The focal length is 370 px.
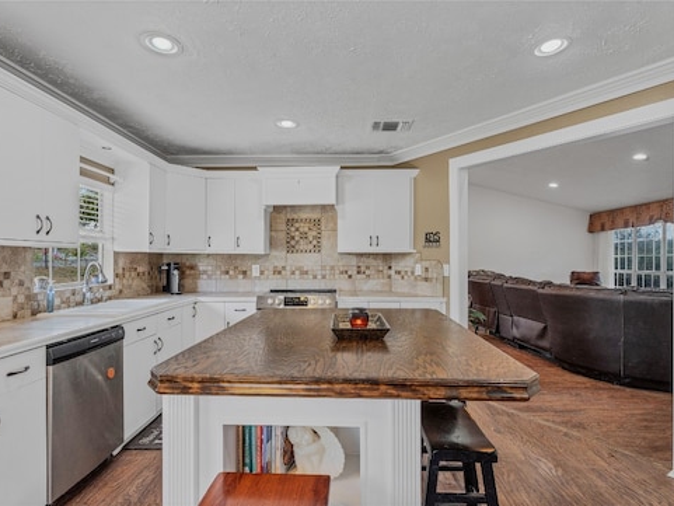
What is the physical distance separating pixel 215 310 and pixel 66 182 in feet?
5.73

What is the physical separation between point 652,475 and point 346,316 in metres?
2.06

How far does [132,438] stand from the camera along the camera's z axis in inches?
101

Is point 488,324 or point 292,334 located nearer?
point 292,334

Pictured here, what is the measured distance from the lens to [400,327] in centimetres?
177

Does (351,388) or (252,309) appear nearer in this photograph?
(351,388)

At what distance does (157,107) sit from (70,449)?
7.38 ft

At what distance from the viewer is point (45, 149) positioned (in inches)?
82.3

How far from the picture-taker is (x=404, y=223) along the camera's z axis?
389 centimetres

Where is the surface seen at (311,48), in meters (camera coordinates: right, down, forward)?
(-0.13, -1.09, 1.99)

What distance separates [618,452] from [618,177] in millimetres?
5055

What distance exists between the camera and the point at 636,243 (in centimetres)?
775

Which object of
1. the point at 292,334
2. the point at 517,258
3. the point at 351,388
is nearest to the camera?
the point at 351,388

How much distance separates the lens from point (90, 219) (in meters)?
3.05

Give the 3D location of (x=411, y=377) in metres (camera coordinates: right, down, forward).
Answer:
(0.20, 0.33, 0.99)

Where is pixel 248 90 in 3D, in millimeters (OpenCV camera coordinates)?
(-588, -1086, 2497)

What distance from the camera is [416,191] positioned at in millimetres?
3894

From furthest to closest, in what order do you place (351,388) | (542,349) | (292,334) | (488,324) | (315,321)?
(488,324) → (542,349) → (315,321) → (292,334) → (351,388)

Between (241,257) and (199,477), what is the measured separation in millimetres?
3161

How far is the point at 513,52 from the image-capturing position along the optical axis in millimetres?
2044

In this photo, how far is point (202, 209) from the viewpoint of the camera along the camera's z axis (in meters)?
3.92

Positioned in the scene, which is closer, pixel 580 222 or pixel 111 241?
pixel 111 241

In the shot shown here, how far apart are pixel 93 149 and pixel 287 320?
7.09ft
